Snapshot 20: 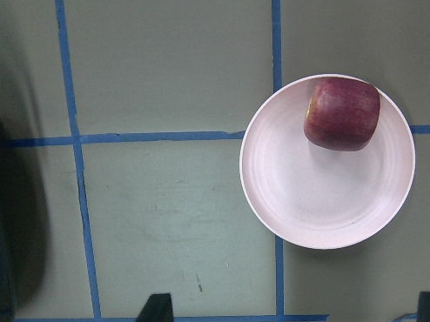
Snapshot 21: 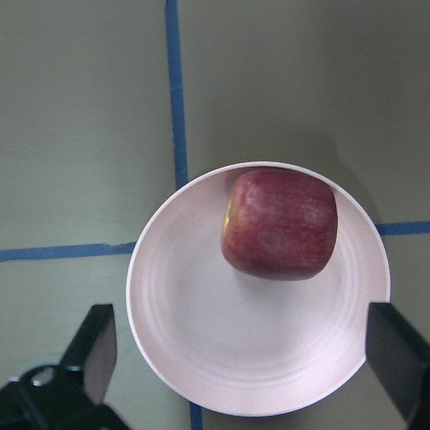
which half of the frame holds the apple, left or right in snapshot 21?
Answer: Right
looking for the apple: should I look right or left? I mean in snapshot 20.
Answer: Right
